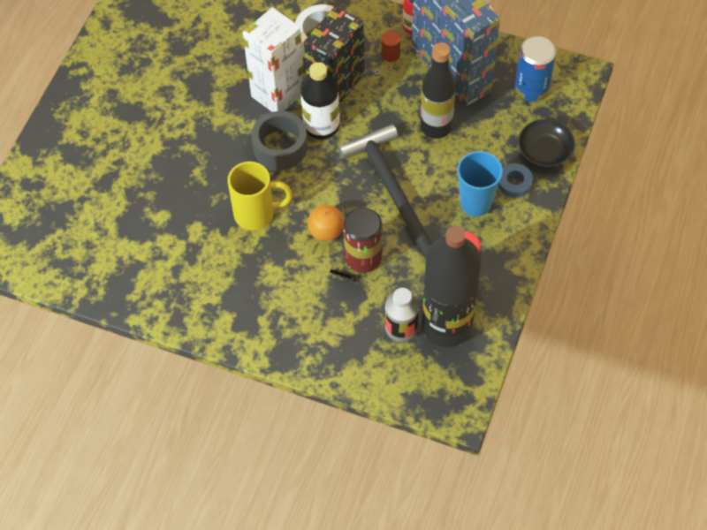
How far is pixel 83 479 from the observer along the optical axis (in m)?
3.194

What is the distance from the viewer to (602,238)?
3480 mm

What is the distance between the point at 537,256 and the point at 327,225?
14.93 inches

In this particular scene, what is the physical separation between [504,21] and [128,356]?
4.553 ft

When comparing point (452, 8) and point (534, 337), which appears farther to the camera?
point (534, 337)

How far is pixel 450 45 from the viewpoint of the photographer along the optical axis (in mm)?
2554

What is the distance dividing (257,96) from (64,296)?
1.742ft

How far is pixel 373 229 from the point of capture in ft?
7.781

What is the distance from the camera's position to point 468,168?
97.75 inches

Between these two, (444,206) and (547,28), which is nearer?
(444,206)

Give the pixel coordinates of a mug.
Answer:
(259, 204)

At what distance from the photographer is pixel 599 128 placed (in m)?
3.642

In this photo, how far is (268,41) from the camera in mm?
2479

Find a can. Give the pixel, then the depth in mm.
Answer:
(362,239), 2365 mm

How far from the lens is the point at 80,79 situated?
8.817ft

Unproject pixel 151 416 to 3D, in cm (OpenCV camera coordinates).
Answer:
(-47.4, 35.6, 326.7)

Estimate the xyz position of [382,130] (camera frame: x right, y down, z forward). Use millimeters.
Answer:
(53, -251, 2587)

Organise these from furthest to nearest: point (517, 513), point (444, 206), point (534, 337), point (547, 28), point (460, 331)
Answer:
point (547, 28) → point (534, 337) → point (517, 513) → point (444, 206) → point (460, 331)

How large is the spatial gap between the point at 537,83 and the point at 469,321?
519 millimetres
